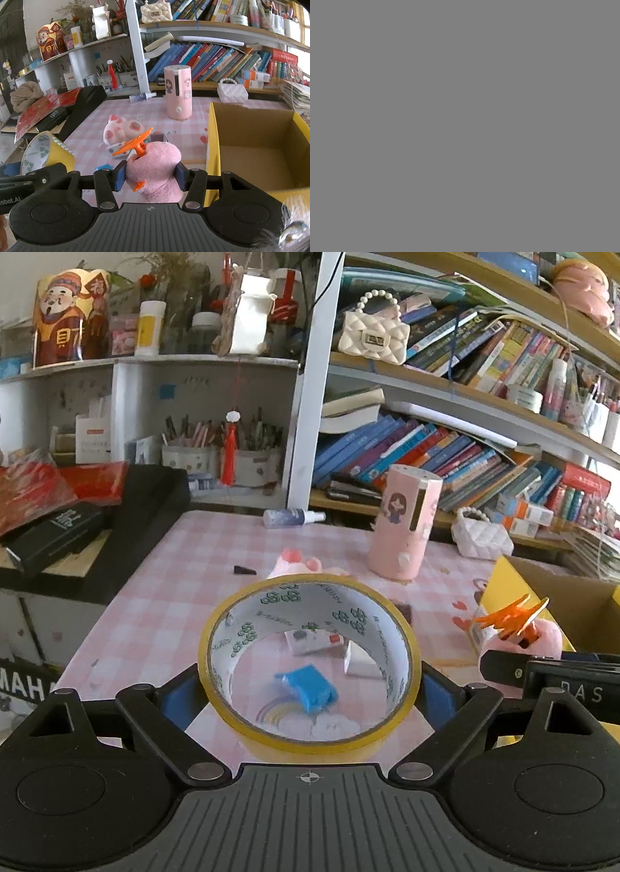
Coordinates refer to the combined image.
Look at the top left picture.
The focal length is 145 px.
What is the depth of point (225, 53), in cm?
53.6
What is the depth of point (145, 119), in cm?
49.8
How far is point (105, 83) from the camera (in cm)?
83.2
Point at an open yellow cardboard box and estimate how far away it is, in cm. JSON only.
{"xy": [257, 147], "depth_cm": 30.5}
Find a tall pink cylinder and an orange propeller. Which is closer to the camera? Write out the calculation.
Tall pink cylinder: at (179, 93), depth ~ 41.3 cm
Orange propeller: at (139, 144), depth ~ 13.1 cm
Depths: 13.1 < 41.3
Answer: orange propeller
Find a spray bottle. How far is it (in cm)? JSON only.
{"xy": [142, 97], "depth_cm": 62.2}
